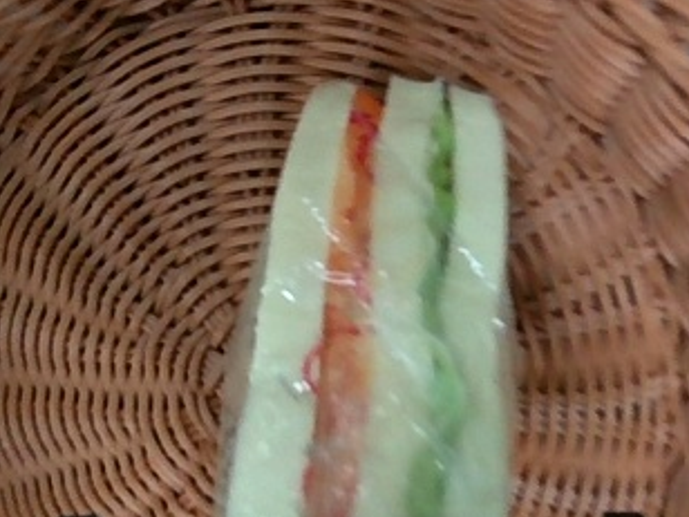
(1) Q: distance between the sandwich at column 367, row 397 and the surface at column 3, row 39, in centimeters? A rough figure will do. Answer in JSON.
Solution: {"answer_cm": 15}
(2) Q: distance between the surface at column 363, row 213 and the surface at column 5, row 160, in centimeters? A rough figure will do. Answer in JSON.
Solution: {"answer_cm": 13}
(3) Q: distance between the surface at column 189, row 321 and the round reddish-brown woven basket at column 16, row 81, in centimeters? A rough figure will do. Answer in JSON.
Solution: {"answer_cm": 8}
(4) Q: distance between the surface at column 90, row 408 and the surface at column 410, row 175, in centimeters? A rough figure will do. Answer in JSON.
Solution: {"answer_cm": 13}
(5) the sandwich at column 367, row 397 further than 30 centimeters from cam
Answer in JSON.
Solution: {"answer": false}
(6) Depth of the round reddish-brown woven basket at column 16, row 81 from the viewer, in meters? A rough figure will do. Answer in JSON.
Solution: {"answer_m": 0.25}
